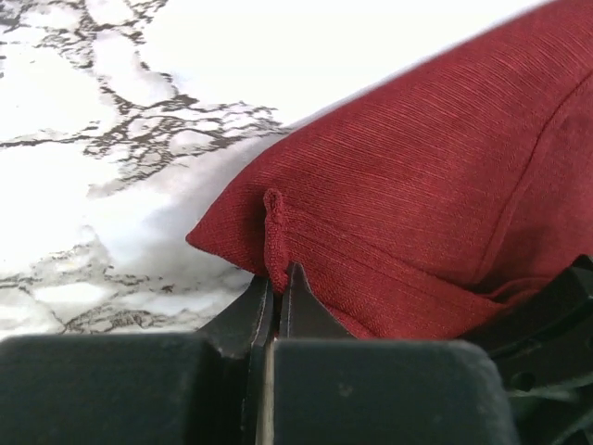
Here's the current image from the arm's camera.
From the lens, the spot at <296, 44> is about 13 centimeters away.
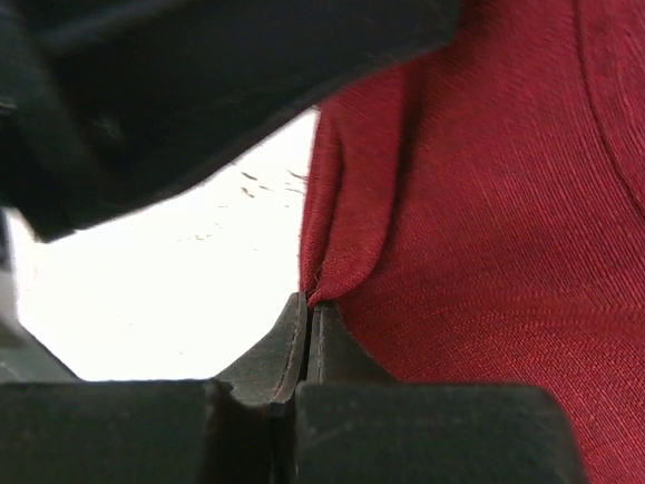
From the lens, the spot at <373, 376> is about 8 centimeters away.
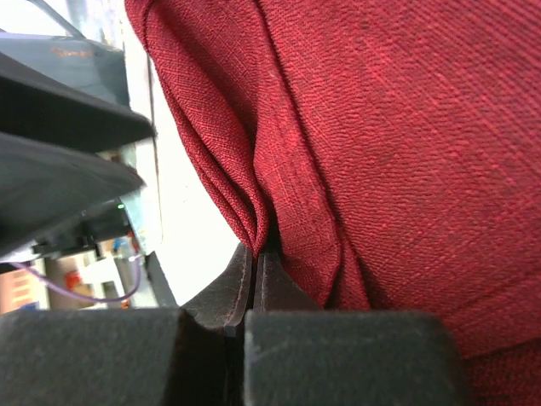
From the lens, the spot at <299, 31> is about 10 centimeters away.
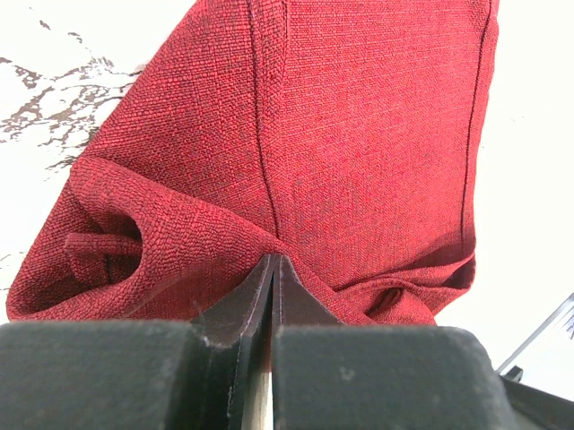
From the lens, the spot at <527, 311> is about 43 centimeters away.
